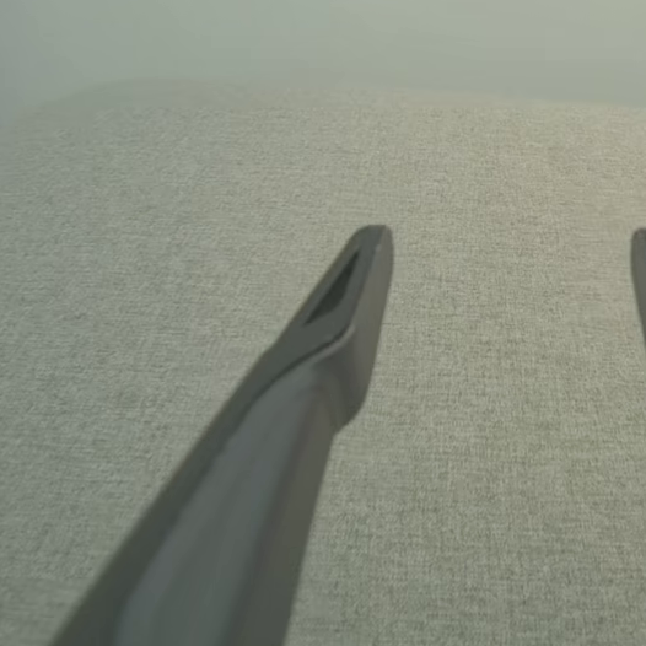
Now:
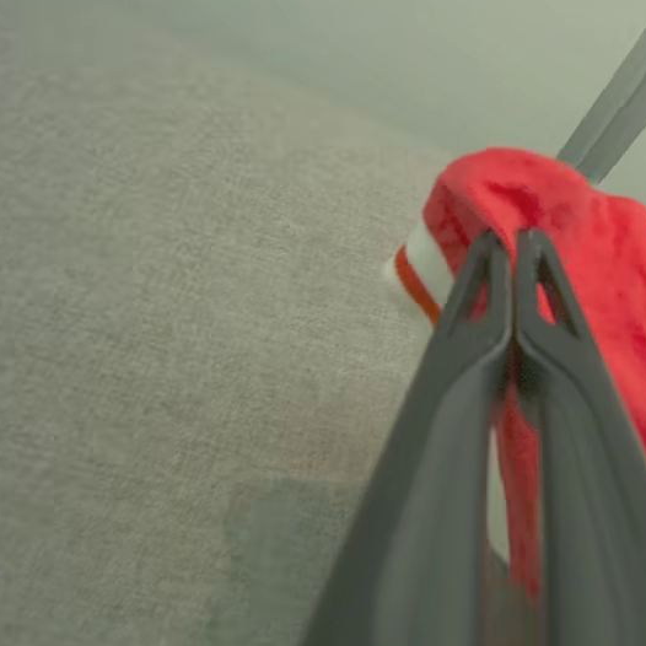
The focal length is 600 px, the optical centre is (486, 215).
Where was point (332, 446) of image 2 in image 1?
[618, 226]
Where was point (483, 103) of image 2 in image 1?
[607, 86]
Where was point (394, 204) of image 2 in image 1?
[588, 124]
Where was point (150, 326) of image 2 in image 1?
[490, 193]
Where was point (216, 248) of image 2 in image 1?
[501, 159]
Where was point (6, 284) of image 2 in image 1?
[411, 189]
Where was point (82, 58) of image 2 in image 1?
[370, 99]
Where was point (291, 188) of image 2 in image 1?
[522, 128]
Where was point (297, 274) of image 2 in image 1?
[552, 162]
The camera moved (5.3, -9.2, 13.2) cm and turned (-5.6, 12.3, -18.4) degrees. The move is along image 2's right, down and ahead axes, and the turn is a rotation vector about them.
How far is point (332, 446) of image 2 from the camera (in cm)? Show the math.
Same point in image 1: (618, 226)
Lens distortion: small
Without the rotation = (618, 226) rotated by (5.6, -12.3, 18.4) degrees = (489, 188)
Disparity in y = 188 - 446 = -258 px
Pixels from centre = 188 - 215 = -27 px
Depth = (focal length × move down - pixels from centre × move ahead) / disparity = (600 × (-9.2) - (-27) × 13.2) / (-258) = (-5520 - (-356.4)) / (-258) = -5163.6 / (-258) = 20.0 cm
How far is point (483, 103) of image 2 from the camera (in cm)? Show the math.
Same point in image 1: (607, 86)
Lens distortion: small
Without the rotation = (607, 86) rotated by (5.6, -12.3, 18.4) degrees = (523, 53)
Disparity in y = 53 - 103 = -50 px
Pixels from centre = 53 - 215 = -162 px
Depth = (focal length × move down - pixels from centre × move ahead) / disparity = (600 × (-9.2) - (-162) × 13.2) / (-50) = (-5520 - (-2138.4)) / (-50) = -3381.6 / (-50) = 67.6 cm
